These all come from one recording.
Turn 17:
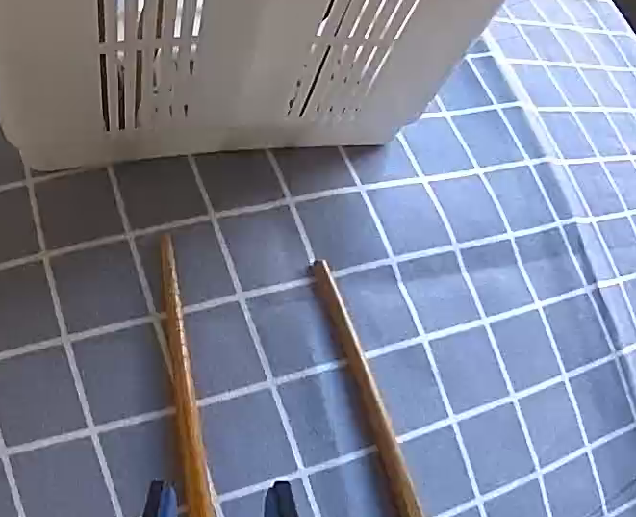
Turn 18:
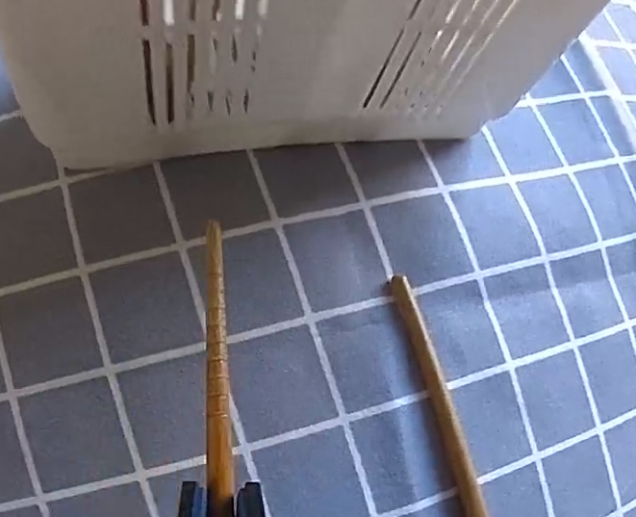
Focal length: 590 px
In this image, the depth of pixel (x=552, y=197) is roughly 7.3 inches.
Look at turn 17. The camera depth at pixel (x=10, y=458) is 5.4 inches.
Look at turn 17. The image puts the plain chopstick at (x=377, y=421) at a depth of 6.7 inches.
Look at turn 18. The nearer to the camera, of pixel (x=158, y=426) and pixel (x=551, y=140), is pixel (x=158, y=426).
